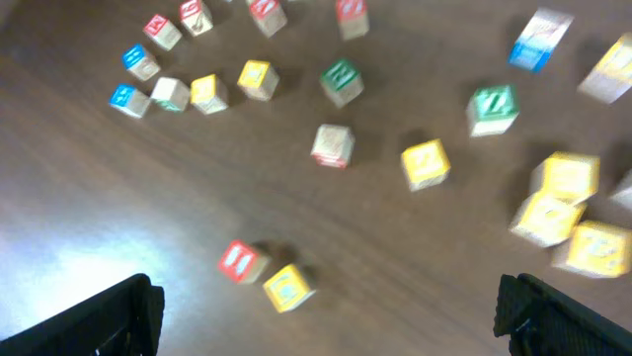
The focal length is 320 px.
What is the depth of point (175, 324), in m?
0.335
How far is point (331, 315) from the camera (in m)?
0.295
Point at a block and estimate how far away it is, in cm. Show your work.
Location: (547, 26)
Endpoints: (524, 29), (554, 48)
Span in the image = sqrt((554 - 524)**2 + (48 - 29)**2) = 36 px
Physical span ~ 3.1 cm
Distance from the camera = focal length * physical span / span in the image = 320 * 3.1 / 36 = 27.6 cm
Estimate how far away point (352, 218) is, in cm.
31.8
